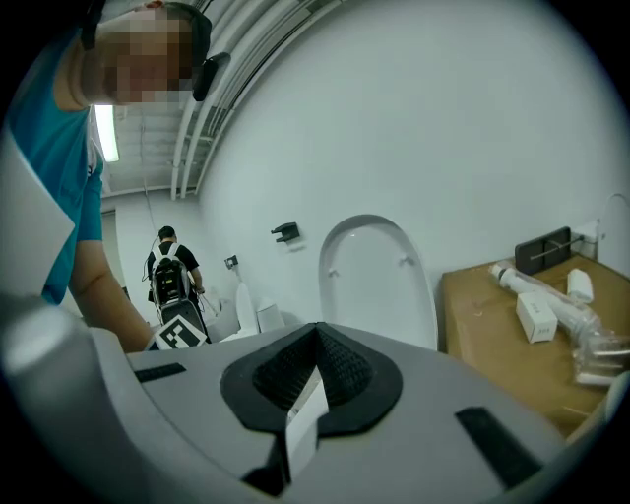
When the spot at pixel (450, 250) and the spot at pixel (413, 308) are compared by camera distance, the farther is the spot at pixel (450, 250).
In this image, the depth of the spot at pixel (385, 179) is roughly 59 centimetres.
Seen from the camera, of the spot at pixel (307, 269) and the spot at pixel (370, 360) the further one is the spot at pixel (307, 269).
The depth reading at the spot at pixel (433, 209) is 50 centimetres.
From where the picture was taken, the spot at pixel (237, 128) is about 116 centimetres away.
